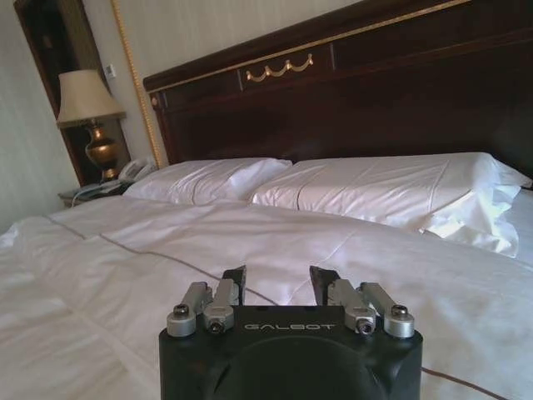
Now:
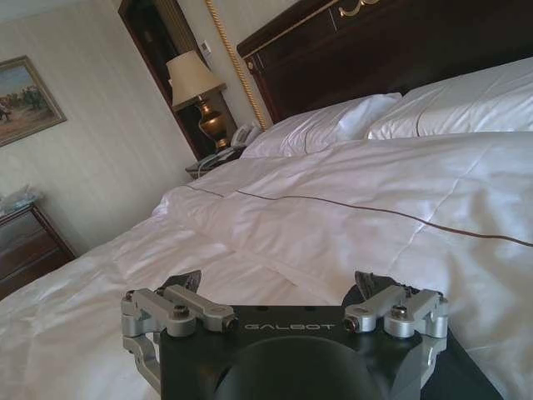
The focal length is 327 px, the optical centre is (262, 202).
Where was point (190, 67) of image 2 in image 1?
[87, 86]
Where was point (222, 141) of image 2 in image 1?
[110, 171]
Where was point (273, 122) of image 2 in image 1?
[169, 162]
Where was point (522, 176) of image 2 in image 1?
[373, 270]
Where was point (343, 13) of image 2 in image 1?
[250, 77]
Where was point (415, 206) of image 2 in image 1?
[274, 288]
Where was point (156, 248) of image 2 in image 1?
out of view
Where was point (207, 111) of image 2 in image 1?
[99, 136]
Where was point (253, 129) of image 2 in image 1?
[146, 166]
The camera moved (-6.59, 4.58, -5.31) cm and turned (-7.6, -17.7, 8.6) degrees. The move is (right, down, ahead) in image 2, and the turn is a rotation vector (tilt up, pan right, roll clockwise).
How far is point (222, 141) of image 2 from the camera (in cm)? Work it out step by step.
Same point in image 1: (110, 171)
Lens distortion: small
Without the rotation = (110, 171) rotated by (7.6, 17.7, -8.6) degrees = (213, 145)
Shift in x = 213 − 222 = -9 px, too small to triangulate
Depth ≈ 253.4 cm
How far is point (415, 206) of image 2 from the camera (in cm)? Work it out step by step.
Same point in image 1: (274, 288)
Lens distortion: small
Without the rotation = (274, 288) rotated by (7.6, 17.7, -8.6) degrees = (388, 236)
Shift in y = 236 − 206 = 30 px
Pixels from centre = 236 − 202 = 34 px
Depth = (focal length × move down − pixels from centre × move ahead) ÷ shift = (327 × 4.58 − 34 × (-5.31)) ÷ 30 = (1497.66 − (-180.54)) ÷ 30 = 1678.2 ÷ 30 = 55.9 cm
